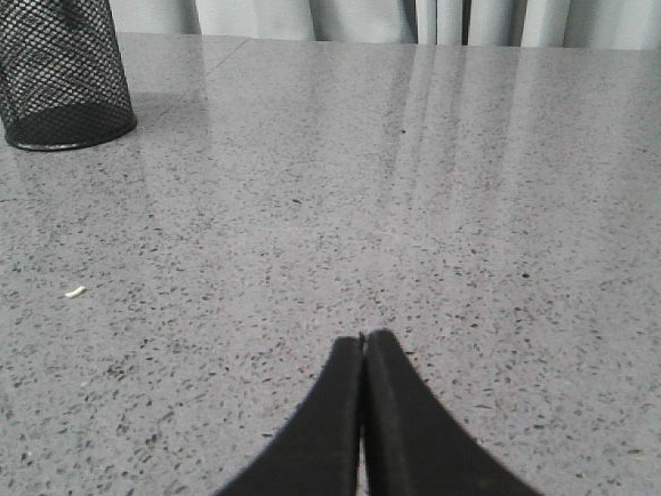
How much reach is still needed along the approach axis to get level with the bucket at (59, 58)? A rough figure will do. about 25 centimeters
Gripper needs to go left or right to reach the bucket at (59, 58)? left
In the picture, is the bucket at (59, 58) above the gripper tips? yes
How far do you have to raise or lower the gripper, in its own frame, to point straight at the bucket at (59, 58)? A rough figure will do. up 4 centimeters
